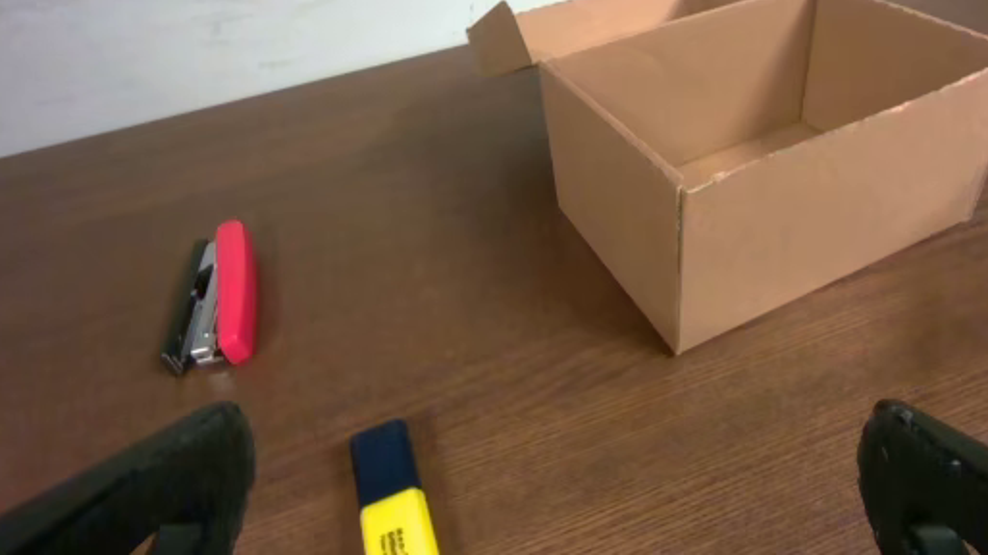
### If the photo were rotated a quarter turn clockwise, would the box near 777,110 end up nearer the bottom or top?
Bottom.

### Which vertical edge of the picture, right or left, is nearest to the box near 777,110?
Right.

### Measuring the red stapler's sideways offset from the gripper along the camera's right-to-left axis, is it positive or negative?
Positive.

